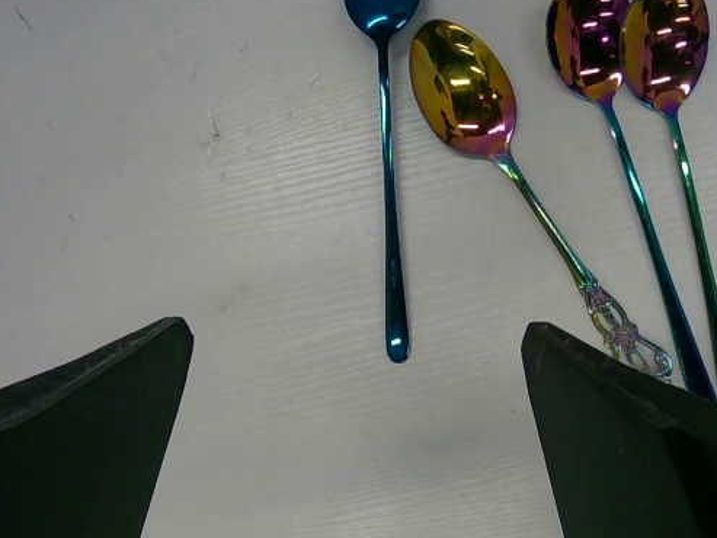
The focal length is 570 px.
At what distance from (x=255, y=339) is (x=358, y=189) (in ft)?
0.31

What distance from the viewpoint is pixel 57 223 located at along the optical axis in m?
0.32

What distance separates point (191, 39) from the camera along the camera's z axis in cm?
30.3

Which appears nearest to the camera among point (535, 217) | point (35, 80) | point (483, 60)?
point (483, 60)

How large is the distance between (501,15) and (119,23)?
203mm

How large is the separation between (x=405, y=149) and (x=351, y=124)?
0.099ft

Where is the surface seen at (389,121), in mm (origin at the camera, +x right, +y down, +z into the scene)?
(15, -73, 280)

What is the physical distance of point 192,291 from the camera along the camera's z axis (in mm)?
306

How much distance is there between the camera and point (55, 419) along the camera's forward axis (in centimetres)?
9.0

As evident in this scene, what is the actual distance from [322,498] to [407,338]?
95 millimetres

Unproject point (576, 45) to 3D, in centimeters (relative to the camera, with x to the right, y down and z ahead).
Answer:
(9.6, -9.8, 24.5)

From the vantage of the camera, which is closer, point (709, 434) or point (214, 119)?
point (709, 434)

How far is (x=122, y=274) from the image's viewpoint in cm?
31.3

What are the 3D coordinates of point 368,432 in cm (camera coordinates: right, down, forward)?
(0.5, 8.3, 28.8)

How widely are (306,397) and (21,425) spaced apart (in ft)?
0.72

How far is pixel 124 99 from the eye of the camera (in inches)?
12.25

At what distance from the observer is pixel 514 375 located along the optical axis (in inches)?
10.78

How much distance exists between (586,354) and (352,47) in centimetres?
22.1

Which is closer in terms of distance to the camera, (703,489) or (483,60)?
(703,489)

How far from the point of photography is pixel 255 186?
11.71 inches

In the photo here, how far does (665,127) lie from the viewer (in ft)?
0.85

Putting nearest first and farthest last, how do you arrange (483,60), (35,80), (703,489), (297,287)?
(703,489) < (483,60) < (297,287) < (35,80)

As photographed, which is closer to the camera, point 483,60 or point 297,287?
point 483,60
